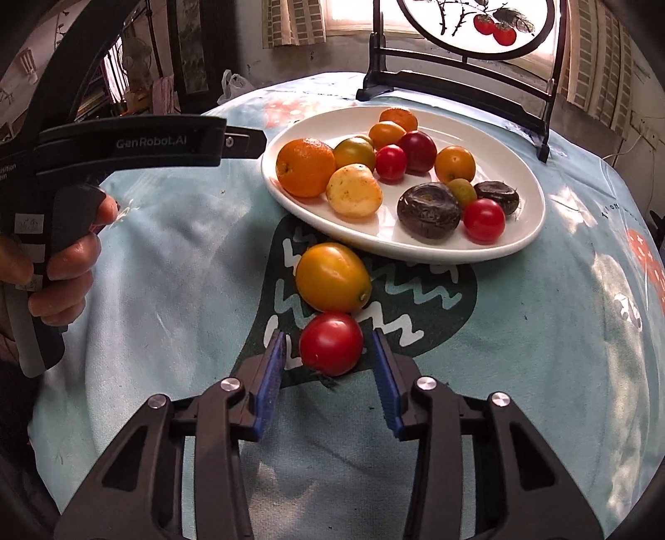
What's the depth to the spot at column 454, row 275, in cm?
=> approx. 15.2 cm
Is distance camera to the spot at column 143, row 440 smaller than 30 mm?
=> no
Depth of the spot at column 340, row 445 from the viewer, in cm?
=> approx. 10.0 cm
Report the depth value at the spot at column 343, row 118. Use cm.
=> approx. 26.7 cm
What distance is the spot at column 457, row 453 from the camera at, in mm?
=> approx. 46 mm
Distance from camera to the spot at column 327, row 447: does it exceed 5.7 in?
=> no
